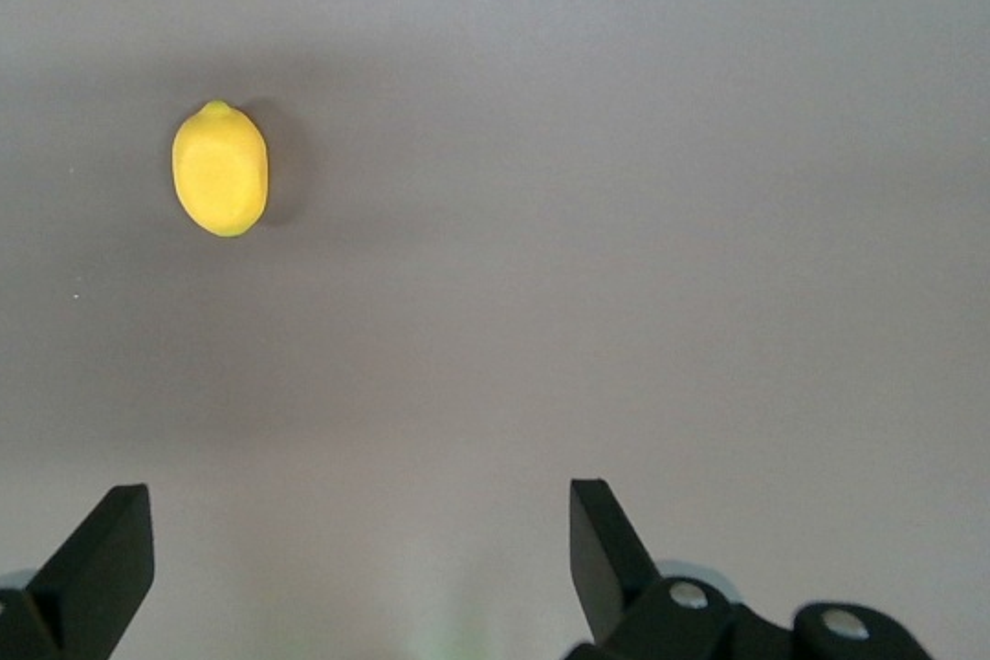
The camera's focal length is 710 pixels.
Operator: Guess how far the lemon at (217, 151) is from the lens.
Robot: Along the camera's viewing axis, the lemon at (217, 151) is 45.4 centimeters out.
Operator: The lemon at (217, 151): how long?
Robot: The longest visible dimension of the lemon at (217, 151) is 8.9 centimeters.
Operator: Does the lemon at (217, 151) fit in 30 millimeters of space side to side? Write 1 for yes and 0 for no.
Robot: 0
